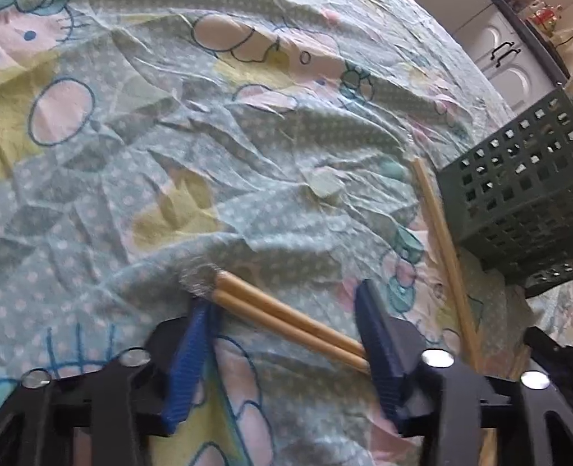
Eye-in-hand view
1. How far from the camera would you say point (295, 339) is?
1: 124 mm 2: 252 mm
1
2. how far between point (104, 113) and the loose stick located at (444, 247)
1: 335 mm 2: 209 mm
2
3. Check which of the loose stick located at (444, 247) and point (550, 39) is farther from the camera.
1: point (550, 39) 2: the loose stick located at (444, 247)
1
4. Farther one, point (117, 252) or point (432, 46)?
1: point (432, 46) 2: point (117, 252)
1
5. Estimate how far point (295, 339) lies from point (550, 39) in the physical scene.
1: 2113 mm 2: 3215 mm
1
